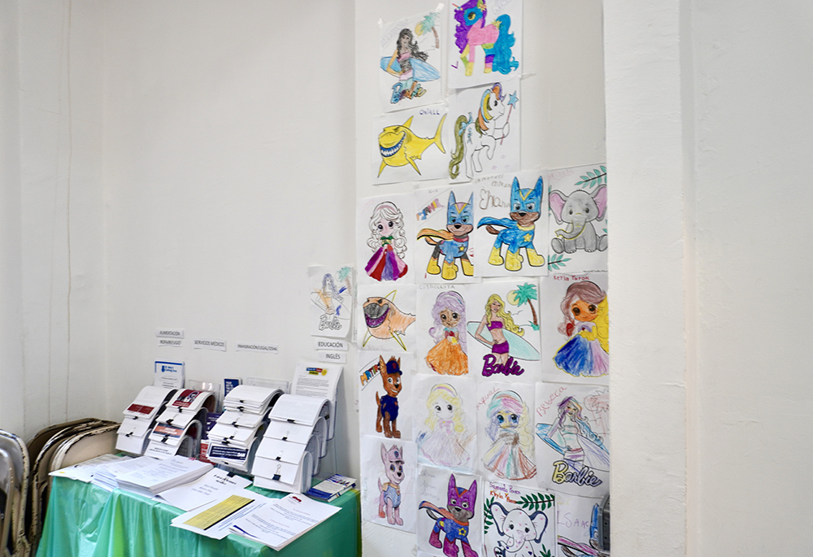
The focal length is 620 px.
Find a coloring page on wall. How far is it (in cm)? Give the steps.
Pixel: (573, 438)
Endpoints: (567, 384), (579, 494)
Span in pixels = √((579 - 567)² + (494 - 384)²) = 111 px
Actual span ≈ 27.5 cm
Distance = focal length · actual span / span in pixels = 620 · 27.5 / 111 = 153.6 cm
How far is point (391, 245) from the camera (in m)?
1.81
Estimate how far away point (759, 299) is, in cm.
120.6
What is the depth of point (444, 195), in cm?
172.0
